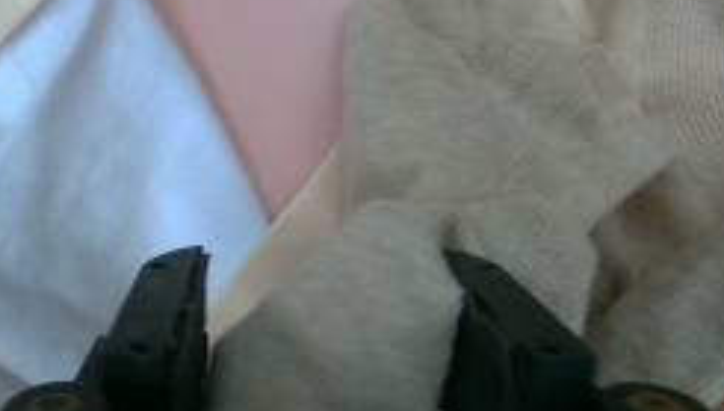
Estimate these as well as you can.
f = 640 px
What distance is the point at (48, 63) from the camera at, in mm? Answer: approximately 126 millimetres
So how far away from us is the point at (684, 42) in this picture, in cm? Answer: approximately 14.2 centimetres
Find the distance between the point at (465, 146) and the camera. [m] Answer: approximately 0.120 metres
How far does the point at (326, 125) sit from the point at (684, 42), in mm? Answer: approximately 74 millimetres
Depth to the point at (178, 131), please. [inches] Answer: approximately 5.5 inches
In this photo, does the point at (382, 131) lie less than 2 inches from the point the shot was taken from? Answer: no
